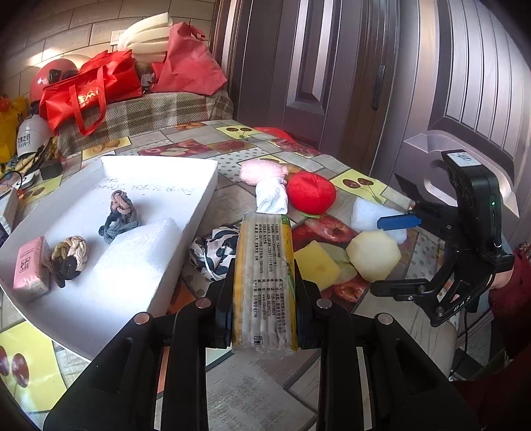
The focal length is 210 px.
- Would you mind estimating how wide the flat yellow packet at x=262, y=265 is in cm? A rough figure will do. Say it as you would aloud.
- Three centimetres.
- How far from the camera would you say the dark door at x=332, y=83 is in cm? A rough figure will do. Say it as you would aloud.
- Sixty-three centimetres.
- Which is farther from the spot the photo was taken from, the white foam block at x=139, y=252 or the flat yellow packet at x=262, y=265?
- The white foam block.
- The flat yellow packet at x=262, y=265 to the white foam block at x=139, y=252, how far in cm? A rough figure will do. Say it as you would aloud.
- Ten centimetres.
